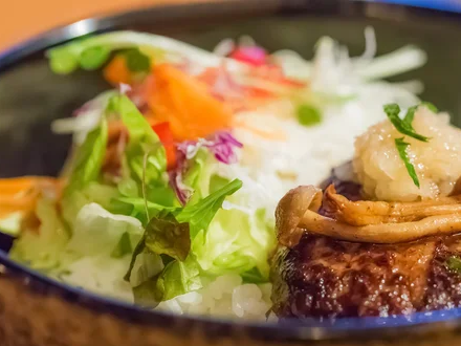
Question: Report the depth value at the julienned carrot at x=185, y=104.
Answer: It's 373 mm away.

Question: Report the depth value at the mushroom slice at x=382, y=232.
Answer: It's 277 mm away.

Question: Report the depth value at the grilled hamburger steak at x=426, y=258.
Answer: It's 273 mm away.

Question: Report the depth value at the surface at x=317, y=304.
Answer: It's 265 mm away.

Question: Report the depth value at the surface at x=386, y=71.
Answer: It's 433 mm away.

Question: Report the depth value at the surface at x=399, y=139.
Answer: It's 297 mm away.

